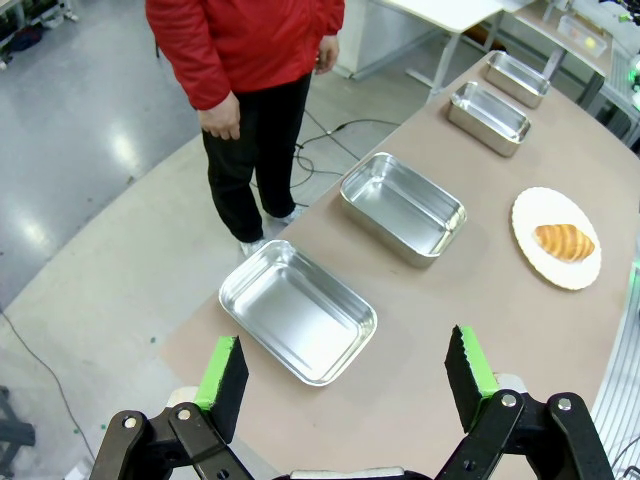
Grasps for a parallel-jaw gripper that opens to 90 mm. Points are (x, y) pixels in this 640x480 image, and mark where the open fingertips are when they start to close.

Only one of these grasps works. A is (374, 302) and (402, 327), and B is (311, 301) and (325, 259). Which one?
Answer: B

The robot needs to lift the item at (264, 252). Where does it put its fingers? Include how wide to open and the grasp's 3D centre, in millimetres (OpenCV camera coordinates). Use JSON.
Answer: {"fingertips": [[257, 365], [282, 339]], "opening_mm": 47, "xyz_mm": [-65, 138, 450]}

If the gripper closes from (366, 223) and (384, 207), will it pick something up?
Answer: No

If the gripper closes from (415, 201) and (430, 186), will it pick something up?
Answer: Yes

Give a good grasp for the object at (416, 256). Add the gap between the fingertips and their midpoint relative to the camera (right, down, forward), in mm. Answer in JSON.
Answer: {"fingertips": [[430, 239], [456, 257]], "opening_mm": 51, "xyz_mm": [194, 4, 553]}

